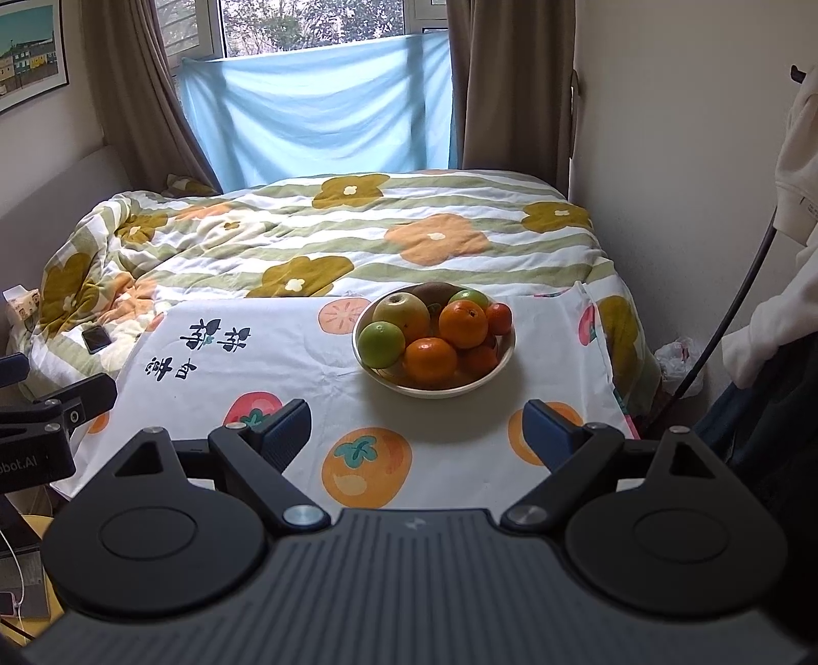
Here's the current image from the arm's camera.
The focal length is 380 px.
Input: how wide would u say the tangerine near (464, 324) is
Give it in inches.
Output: 2.2 in or so.
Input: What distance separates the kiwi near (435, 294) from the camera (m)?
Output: 0.513 m or so.
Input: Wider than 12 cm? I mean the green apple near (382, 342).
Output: no
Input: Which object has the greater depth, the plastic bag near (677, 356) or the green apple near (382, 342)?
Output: The plastic bag is further.
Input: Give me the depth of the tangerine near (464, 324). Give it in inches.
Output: Estimated at 16.7 in.
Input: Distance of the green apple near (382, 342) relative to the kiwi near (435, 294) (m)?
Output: The distance is about 0.134 m.
